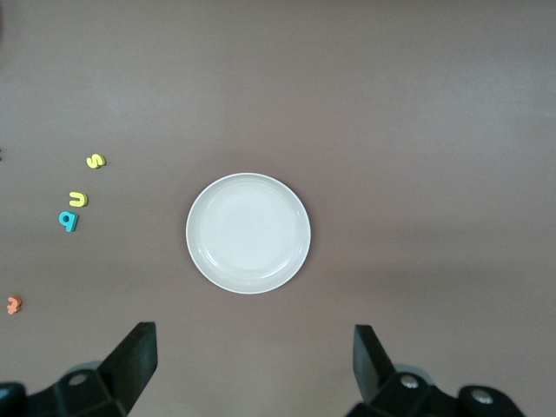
Tell me the distance between the camera and pixel (303, 342). In m, please. Reply in plain English.
Its depth is about 0.593 metres.
Give the depth of pixel (502, 149) relative to the camera. In m, please. Reply in plain English.
Looks like 0.532 metres.
Depth to pixel (423, 120), please. In m, please. Reply in plain English.
I'd say 0.526 metres.
Where along the depth axis is pixel (294, 376), counting from the camera in m? Reply in plain English.
I'd estimate 0.604 metres.
